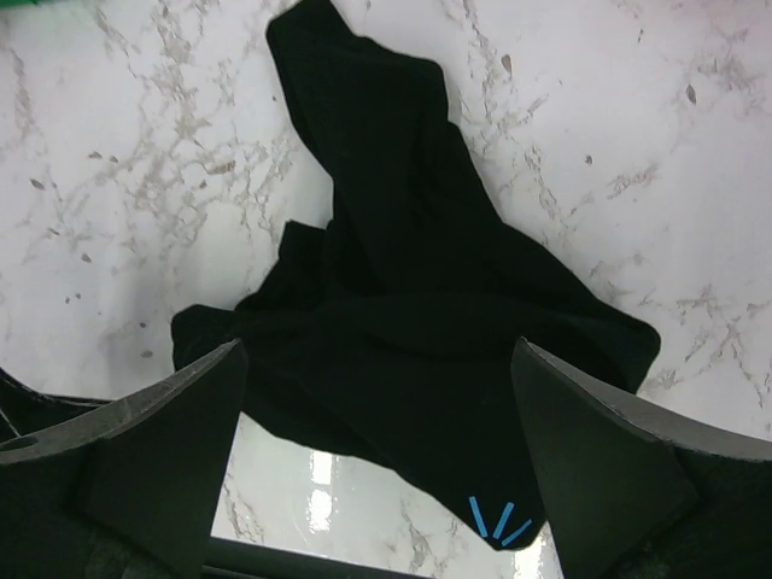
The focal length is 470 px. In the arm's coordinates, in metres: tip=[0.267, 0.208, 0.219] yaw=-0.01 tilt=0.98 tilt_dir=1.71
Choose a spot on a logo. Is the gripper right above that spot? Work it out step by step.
Logo: pixel (501, 522)
Going straight down, the gripper lands at: (425, 348)
Gap right in the picture ≈ 0.039 m
Gap up in the picture ≈ -0.090 m
Picture right, in the arm's axes = (cos(yaw), sin(yaw)) = (cos(-0.01), sin(-0.01)) = (1.000, -0.010)
Picture up, in the arm's axes = (-sin(yaw), cos(yaw)) = (0.010, 1.000)
Move = gap right * picture right + gap up * picture up = 0.039 * (1.000, -0.010) + (-0.090) * (0.010, 1.000) = (0.038, -0.090) m
New position = tip + move = (0.267, 0.208) + (0.038, -0.090) = (0.305, 0.118) m
Distance to move = sqrt(0.038^2 + (-0.090)^2) = 0.098 m
Lined up (within 0.02 m)? 0.098 >= 0.02, so no
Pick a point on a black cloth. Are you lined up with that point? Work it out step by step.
Black cloth: pixel (398, 303)
Going straight down, the gripper lands at: (425, 348)
Gap right in the picture ≈ -0.015 m
Gap up in the picture ≈ 0.026 m
Picture right, in the arm's axes = (cos(yaw), sin(yaw)) = (cos(-0.01), sin(-0.01)) = (1.000, -0.010)
Picture up, in the arm's axes = (-sin(yaw), cos(yaw)) = (0.010, 1.000)
Move = gap right * picture right + gap up * picture up = -0.015 * (1.000, -0.010) + 0.026 * (0.010, 1.000) = (-0.015, 0.026) m
New position = tip + move = (0.267, 0.208) + (-0.015, 0.026) = (0.252, 0.234) m
Distance to move = sqrt((-0.015)^2 + 0.026^2) = 0.030 m
Lined up (within 0.02 m)? 0.030 >= 0.02, so no
